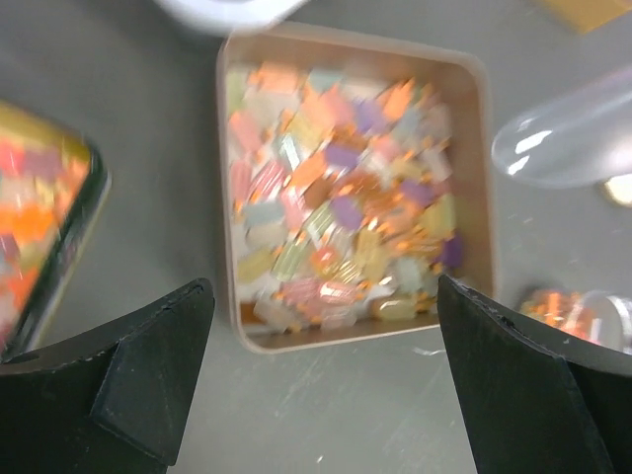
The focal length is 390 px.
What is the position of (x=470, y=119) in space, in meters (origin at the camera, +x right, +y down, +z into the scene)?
(0.110, -0.087, 0.284)

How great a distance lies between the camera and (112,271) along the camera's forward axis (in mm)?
232

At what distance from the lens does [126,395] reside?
0.282 feet

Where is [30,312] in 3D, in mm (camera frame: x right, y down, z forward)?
(-137, 35, 180)

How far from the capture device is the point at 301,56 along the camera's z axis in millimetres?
257

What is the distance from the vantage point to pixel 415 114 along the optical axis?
0.996 ft

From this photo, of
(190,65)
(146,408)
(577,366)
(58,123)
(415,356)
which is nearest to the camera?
(577,366)

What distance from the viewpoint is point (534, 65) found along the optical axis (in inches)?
14.68

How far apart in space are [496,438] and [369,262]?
0.639 ft

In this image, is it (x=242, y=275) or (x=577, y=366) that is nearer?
(x=577, y=366)

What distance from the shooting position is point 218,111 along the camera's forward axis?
9.90 inches

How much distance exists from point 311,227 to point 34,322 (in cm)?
16.8

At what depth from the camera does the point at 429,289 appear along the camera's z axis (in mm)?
303

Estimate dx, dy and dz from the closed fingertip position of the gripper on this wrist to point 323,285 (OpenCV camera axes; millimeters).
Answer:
(1, 15, 127)

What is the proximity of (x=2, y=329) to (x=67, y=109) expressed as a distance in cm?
12.8

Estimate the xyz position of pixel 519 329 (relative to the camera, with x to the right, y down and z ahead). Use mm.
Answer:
(48, 22, 93)

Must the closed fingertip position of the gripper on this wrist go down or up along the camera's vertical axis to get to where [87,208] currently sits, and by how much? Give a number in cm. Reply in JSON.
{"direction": "up", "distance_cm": 3.4}

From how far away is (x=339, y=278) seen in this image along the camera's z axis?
28.0 cm

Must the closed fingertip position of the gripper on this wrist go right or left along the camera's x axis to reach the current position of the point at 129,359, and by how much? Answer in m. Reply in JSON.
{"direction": "left", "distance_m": 0.045}

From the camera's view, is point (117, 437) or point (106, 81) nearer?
point (117, 437)

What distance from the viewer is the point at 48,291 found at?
0.190 metres

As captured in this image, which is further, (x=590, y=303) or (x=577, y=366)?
(x=590, y=303)

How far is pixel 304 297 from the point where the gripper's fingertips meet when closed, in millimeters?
124

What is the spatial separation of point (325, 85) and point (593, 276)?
1.107 ft

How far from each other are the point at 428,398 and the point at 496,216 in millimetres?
170

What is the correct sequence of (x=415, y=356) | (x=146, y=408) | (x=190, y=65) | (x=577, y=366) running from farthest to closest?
(x=415, y=356), (x=190, y=65), (x=146, y=408), (x=577, y=366)

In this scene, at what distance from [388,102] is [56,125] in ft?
0.736
